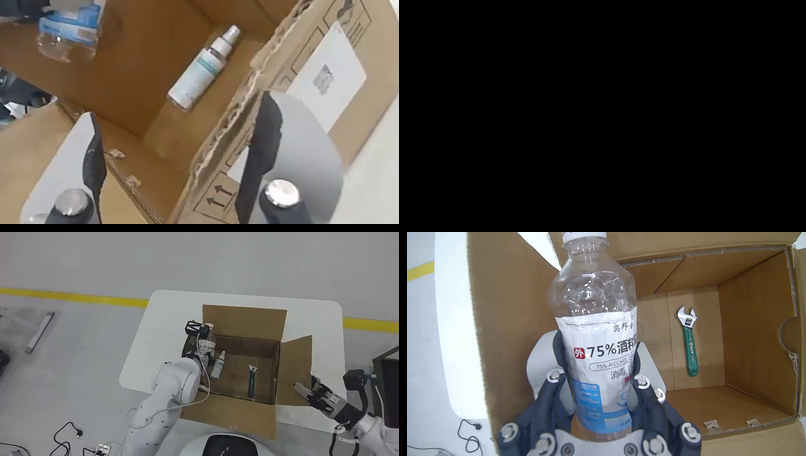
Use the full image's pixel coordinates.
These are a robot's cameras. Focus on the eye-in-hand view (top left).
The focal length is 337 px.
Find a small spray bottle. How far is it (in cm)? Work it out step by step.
Position in the image: (204, 70)
Edge pixels: (175, 105), (237, 27)
Size in pixels = sqrt((237 - 175)^2 + (105 - 27)^2) = 100 px
Actual size: about 13.7 cm
Distance = focal length * actual size / size in pixels = 337 * 13.7 / 100 = 46.2 cm
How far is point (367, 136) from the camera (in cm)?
30.1
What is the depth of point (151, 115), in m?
0.519
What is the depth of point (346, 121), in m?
0.271
